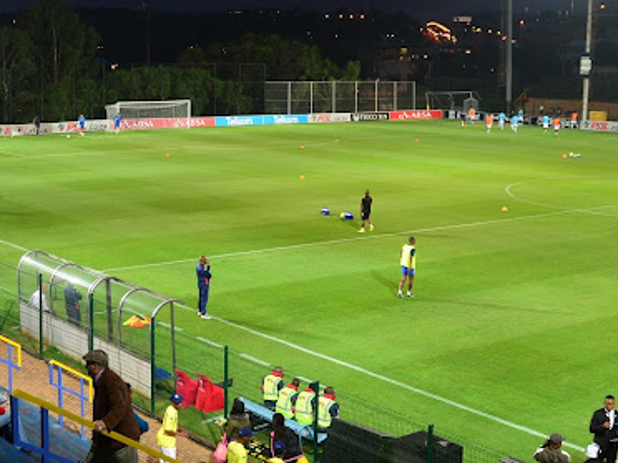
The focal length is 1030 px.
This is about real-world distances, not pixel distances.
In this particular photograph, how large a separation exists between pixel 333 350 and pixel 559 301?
7.26 metres

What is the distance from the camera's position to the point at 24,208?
124ft

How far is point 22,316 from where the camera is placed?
72.4 feet

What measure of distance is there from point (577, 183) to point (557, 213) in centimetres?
956

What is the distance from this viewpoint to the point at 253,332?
877 inches

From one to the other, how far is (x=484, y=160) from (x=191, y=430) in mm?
43447

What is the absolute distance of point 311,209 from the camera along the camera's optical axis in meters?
38.9

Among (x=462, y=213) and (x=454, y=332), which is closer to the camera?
(x=454, y=332)

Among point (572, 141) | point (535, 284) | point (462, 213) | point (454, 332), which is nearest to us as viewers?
point (454, 332)

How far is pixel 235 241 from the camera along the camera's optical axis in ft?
106

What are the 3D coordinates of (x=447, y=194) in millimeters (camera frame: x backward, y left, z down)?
(-43897, -5790, -1552)

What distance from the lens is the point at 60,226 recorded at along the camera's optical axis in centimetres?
3411

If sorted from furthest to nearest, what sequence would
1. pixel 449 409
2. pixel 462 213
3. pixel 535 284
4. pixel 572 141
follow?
pixel 572 141 > pixel 462 213 > pixel 535 284 > pixel 449 409

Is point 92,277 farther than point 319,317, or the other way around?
point 319,317

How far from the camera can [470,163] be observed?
56.5 m

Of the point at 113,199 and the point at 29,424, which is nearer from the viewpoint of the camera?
the point at 29,424

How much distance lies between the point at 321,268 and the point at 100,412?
64.9 feet

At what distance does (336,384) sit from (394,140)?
2099 inches

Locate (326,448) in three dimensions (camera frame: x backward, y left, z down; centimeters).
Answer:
(-1510, -24, 314)

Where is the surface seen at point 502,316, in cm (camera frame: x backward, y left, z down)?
(-2420, -441, 193)

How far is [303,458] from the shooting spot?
1487 cm

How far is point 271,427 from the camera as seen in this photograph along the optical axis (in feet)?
50.5

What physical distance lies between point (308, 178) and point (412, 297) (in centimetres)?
2333
